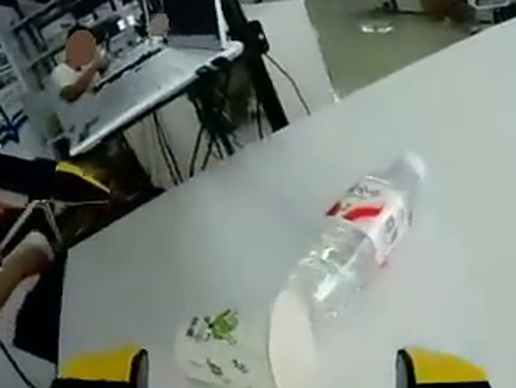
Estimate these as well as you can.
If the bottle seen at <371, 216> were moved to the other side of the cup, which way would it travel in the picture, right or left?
Left.
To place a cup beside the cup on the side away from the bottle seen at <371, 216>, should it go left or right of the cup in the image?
Left.
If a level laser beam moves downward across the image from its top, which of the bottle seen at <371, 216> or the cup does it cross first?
The bottle.
